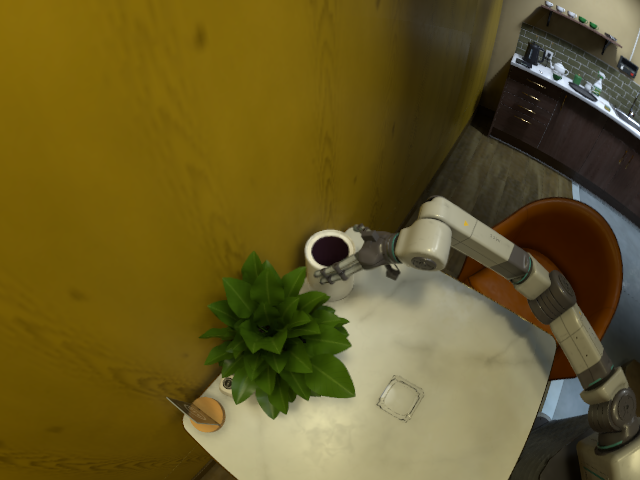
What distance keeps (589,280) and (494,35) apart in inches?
102.65

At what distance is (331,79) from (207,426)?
2.644 feet

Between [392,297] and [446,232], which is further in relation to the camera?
[392,297]

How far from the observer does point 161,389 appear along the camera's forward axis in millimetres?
487

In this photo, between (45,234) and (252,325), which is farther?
(252,325)

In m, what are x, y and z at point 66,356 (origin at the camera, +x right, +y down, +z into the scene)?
(-0.353, 0.162, 0.264)

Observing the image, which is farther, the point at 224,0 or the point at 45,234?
the point at 224,0

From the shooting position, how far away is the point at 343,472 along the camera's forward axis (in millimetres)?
500

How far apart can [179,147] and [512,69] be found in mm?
2927

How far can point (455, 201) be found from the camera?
2.01 metres

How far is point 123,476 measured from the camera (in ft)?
1.51

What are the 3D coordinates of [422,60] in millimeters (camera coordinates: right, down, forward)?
(349, -611, 800)

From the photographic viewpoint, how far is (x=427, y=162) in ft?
5.26

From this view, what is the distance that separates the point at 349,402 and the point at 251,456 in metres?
0.27

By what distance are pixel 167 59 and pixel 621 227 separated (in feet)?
12.03

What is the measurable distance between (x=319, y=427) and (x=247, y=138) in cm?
62.1

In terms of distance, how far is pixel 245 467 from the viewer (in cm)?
50.6

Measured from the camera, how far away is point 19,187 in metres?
0.16

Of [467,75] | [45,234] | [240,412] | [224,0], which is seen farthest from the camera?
[467,75]

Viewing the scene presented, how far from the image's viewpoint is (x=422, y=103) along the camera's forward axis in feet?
3.31

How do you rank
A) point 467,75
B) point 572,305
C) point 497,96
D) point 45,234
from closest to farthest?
point 45,234 < point 572,305 < point 467,75 < point 497,96

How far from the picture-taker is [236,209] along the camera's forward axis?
18.02 inches

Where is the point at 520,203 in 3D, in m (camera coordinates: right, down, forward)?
(1.689, -0.307, 1.994)
